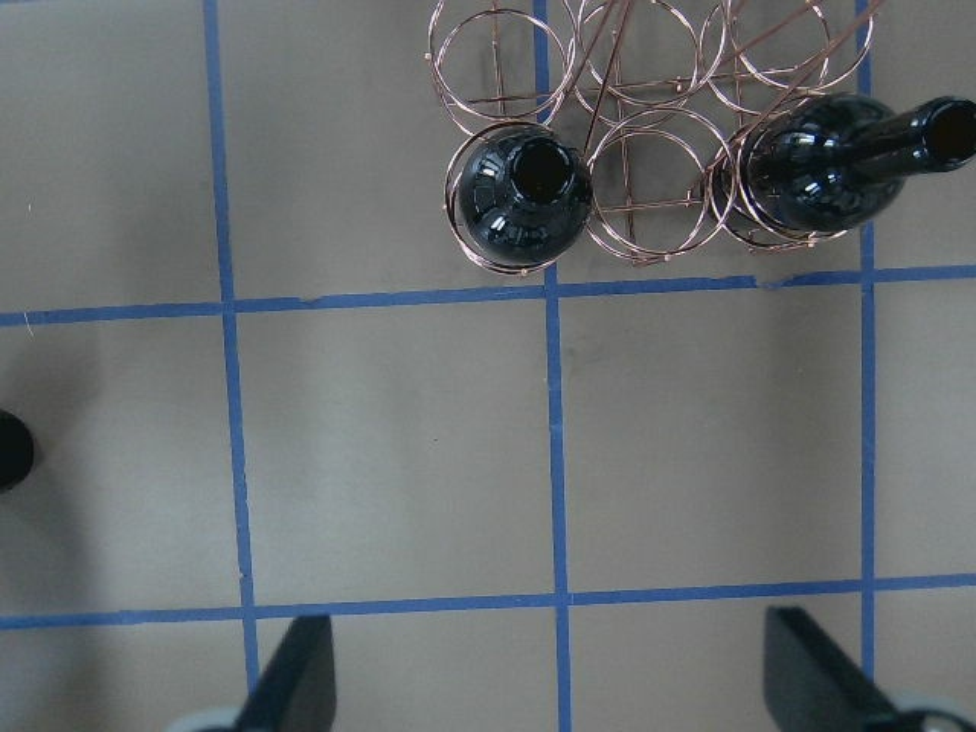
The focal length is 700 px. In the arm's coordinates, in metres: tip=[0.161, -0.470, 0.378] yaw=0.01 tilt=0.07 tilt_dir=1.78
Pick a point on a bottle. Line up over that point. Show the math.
Bottle: at (523, 186)
Spot straight below the gripper: (516, 432)
Error right in the picture ≈ 0.000 m
Error up in the picture ≈ 0.126 m
Picture right, in the arm's axes = (cos(yaw), sin(yaw)) = (cos(0.01), sin(0.01)) = (1.000, 0.010)
Picture up, in the arm's axes = (-sin(yaw), cos(yaw)) = (-0.010, 1.000)
Move = error right × picture right + error up × picture up = 0.000 × (1.000, 0.010) + 0.126 × (-0.010, 1.000) = (-0.001, 0.126) m
Target = tip + move = (0.161, -0.470) + (-0.001, 0.126) = (0.160, -0.344) m
Distance to move = √((-0.001)² + 0.126²) = 0.126 m
Already lined up (within 0.02 m)? 0.126 ≥ 0.02, so no
